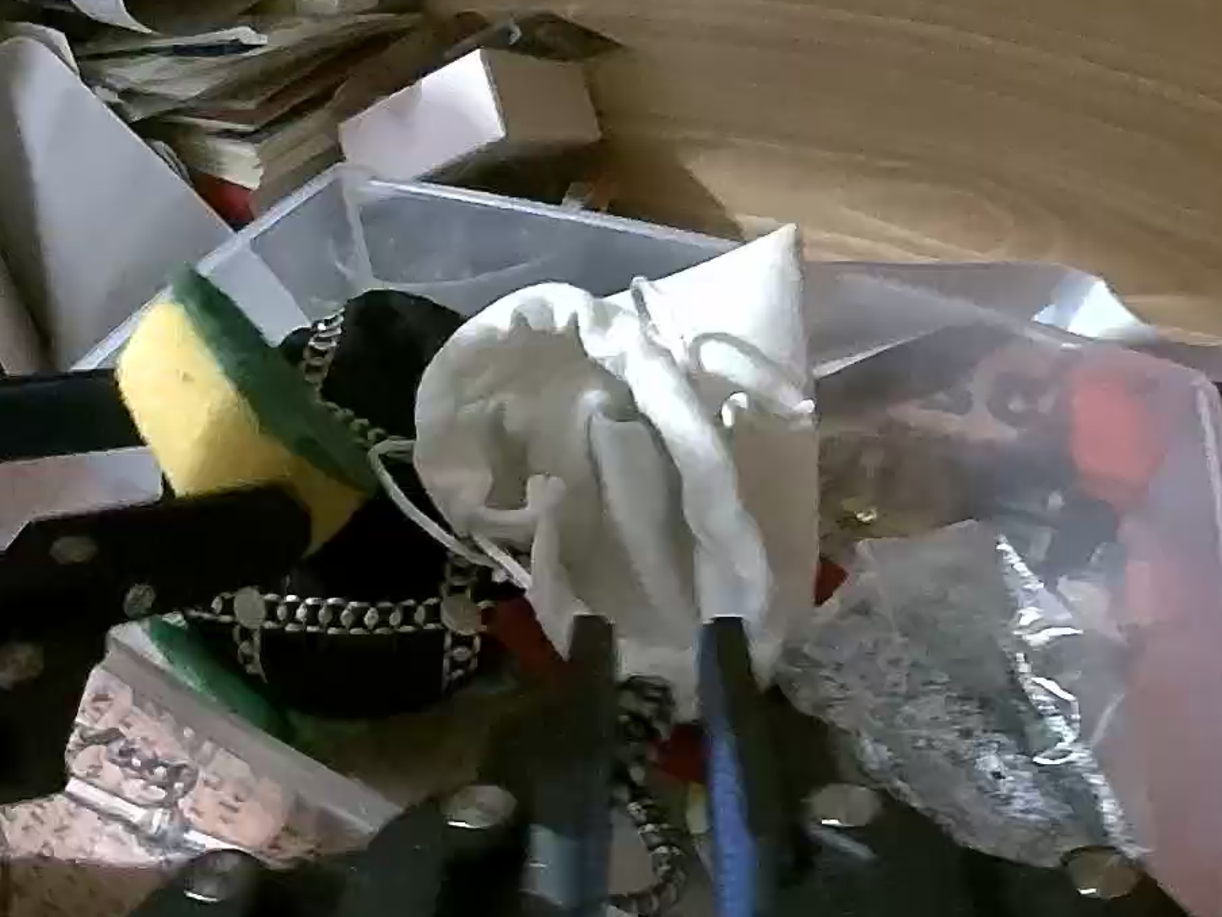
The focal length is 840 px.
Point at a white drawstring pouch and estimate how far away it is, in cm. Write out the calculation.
Position in the image: (629, 447)
Opposite edges: (432, 497), (815, 459)
Apparent size = √((815 − 432)² + (497 − 459)²) = 385 px
Actual size ≈ 7.1 cm
Distance = focal length × actual size ÷ apparent size = 840 × 7.1 ÷ 385 = 15.5 cm
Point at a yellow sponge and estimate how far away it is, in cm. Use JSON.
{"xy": [223, 410], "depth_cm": 13.6}
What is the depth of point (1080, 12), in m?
0.22
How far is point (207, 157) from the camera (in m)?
0.27
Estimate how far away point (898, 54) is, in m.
0.26
